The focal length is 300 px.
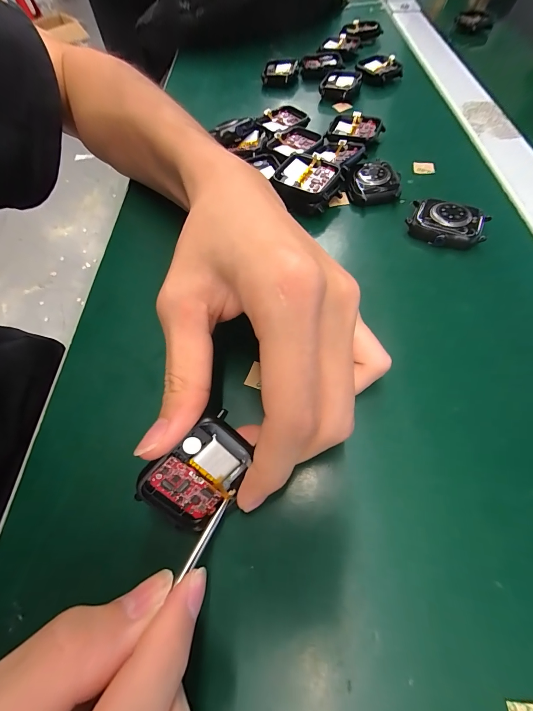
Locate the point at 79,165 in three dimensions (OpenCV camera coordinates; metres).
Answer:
(-1.067, -1.084, 1.681)

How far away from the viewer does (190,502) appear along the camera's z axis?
0.406ft

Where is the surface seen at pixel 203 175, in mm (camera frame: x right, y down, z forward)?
(-32, -91, 150)

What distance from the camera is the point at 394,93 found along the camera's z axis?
1.028ft

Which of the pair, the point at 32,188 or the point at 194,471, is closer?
the point at 194,471

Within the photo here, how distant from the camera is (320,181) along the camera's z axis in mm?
215

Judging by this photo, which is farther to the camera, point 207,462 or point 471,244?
point 471,244

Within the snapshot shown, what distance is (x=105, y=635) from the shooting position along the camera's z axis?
0.084 metres

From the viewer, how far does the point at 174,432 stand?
11.0cm

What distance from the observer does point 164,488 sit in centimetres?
12.0

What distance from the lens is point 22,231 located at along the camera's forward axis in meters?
1.398

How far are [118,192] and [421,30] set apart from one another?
1.530 metres

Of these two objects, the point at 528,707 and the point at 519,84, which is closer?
the point at 528,707

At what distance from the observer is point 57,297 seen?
124.1 centimetres

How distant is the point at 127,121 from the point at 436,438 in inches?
10.66

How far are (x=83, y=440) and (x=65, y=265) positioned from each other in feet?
4.750

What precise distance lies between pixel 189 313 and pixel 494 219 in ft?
0.699

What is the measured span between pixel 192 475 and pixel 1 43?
0.308 meters

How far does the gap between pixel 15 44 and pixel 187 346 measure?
271 mm

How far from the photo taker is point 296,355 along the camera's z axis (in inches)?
3.80

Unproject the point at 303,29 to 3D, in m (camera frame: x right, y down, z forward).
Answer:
(0.049, -0.431, 0.390)

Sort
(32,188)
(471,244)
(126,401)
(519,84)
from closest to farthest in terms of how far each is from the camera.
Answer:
(126,401) < (471,244) < (32,188) < (519,84)

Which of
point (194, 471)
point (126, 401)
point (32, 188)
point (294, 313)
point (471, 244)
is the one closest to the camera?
point (294, 313)
